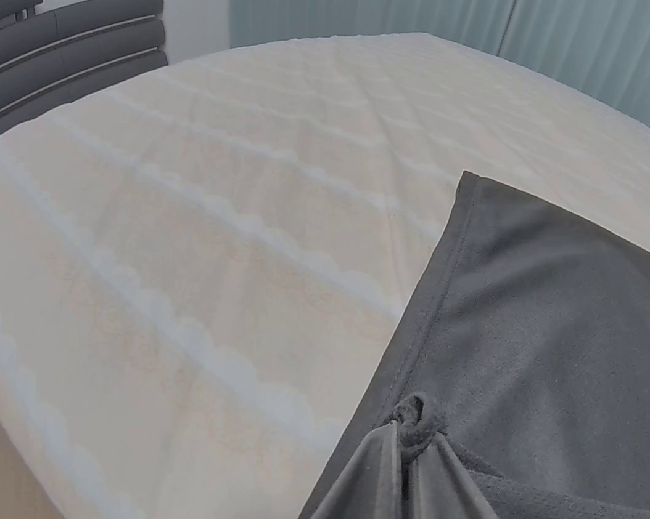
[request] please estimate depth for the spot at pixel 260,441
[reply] 11.9 cm from the camera.
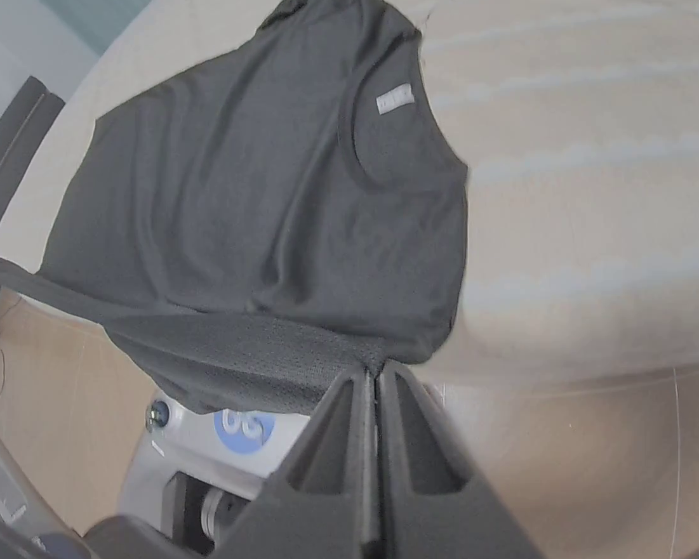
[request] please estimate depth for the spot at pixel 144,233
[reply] 32.2 cm from the camera.
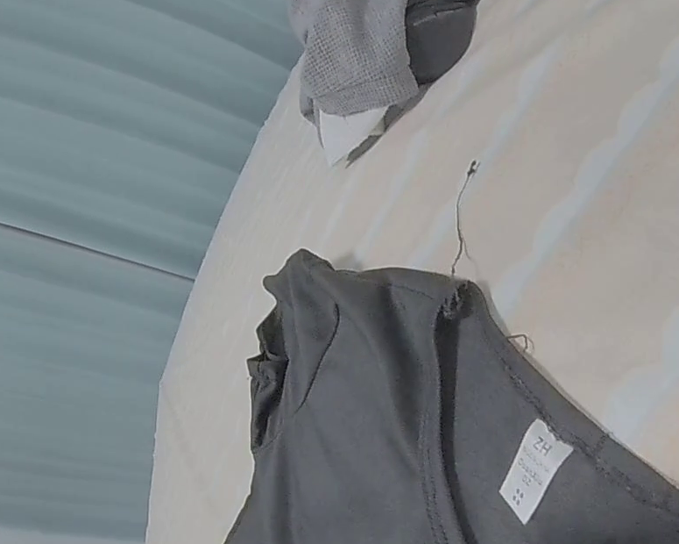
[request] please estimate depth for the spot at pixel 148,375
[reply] 185.1 cm from the camera.
